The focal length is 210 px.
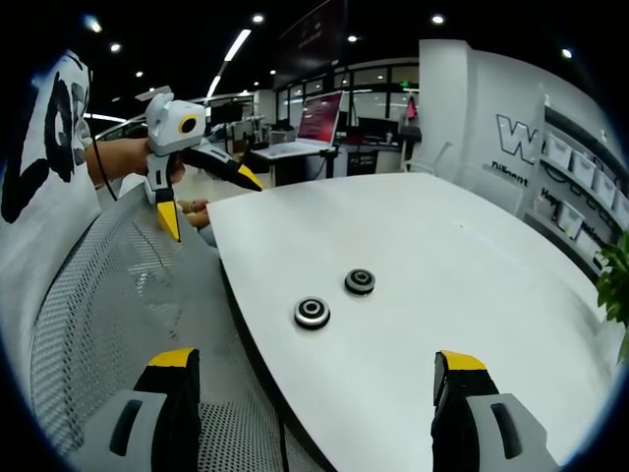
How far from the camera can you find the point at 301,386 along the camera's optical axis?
0.586ft

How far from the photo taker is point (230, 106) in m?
2.502

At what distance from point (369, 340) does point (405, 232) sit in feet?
0.978

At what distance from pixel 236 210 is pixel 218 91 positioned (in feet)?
15.914

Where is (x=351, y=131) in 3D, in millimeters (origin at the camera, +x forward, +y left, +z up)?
(2312, -441, 1515)

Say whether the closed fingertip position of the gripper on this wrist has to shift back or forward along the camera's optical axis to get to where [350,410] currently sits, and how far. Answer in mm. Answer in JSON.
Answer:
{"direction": "forward", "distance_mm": 32}

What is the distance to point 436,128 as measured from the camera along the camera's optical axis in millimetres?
1639

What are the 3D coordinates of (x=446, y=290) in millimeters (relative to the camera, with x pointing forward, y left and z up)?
(294, -216, -67)

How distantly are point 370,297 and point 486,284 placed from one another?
255 millimetres

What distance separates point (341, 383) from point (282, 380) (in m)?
0.061

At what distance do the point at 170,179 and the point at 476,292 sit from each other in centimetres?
50.8

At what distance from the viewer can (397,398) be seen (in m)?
0.163

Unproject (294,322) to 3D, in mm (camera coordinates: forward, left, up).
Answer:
(247, 28, -89)

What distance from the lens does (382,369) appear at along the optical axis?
195 millimetres

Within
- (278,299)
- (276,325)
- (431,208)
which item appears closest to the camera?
(276,325)

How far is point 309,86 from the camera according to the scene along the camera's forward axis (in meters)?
3.632

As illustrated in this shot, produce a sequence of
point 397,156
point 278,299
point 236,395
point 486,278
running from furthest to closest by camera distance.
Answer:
point 397,156 > point 486,278 > point 278,299 > point 236,395

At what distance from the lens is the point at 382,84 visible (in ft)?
8.375

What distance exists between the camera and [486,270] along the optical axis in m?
0.337

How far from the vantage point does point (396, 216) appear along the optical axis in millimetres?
511

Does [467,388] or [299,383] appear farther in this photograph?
[299,383]

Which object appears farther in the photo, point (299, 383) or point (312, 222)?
point (312, 222)

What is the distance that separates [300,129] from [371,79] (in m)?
3.224

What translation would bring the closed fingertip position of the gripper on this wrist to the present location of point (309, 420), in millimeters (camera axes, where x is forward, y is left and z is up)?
(23, 11, -99)

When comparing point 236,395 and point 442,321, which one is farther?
point 442,321

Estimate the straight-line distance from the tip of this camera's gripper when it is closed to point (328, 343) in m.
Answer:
0.108

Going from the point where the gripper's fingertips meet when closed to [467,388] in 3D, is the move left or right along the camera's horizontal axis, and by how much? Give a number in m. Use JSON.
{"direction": "right", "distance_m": 0.060}
